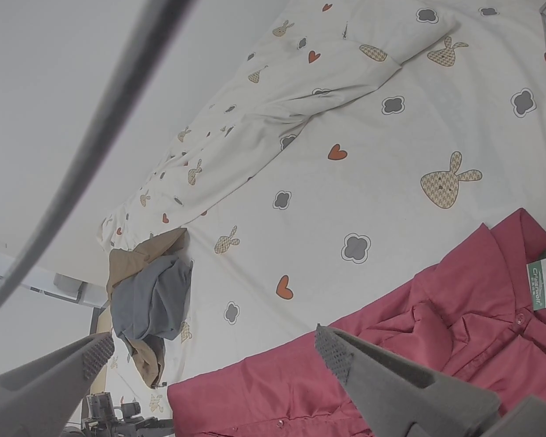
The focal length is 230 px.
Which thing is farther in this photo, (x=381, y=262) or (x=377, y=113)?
(x=377, y=113)

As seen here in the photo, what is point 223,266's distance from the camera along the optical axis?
1.722 ft

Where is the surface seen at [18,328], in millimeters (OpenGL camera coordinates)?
(-3547, -1645, -1731)

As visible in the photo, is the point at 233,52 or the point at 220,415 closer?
the point at 220,415

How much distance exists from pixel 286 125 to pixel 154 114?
70.1 centimetres

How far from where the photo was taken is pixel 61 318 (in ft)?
7.61

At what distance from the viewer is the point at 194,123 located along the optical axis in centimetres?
90.1

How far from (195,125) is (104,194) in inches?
28.38

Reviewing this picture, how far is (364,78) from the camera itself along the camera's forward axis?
403 millimetres

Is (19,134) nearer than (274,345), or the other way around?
(274,345)

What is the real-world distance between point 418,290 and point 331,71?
426 millimetres

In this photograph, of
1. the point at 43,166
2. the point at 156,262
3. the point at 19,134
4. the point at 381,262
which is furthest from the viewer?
the point at 43,166

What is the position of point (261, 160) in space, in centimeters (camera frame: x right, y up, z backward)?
(-2.7, 14.5, -56.9)

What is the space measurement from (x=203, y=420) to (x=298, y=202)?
1.569 ft

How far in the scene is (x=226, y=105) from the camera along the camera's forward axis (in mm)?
764

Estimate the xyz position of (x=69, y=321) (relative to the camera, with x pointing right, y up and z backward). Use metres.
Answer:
(-3.021, -1.626, -2.383)

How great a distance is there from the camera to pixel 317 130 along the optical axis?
49.6 centimetres

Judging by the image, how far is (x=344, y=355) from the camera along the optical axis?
3.10 inches

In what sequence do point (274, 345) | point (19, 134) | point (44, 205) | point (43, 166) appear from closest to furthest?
point (274, 345), point (19, 134), point (43, 166), point (44, 205)

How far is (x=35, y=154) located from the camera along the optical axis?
0.76 meters

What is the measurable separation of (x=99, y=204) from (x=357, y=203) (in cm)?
138.8

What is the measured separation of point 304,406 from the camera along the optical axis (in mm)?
273

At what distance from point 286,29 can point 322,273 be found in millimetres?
825
